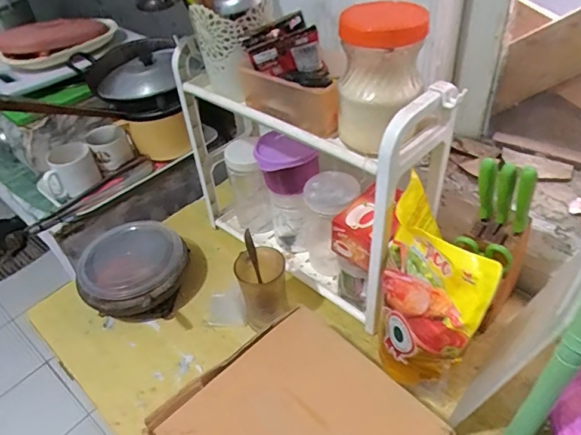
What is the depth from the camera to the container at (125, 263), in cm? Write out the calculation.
Opposite edges: (75, 269), (186, 268)
Actual size parallel to the image plane ≈ 19.5 cm
Apparent size = √((186 − 75)² + (269 − 268)²) = 111 px
Focal length ≈ 450 px
Depth = focal length × actual size / apparent size = 450 × 19.5 / 111 = 79.1 cm
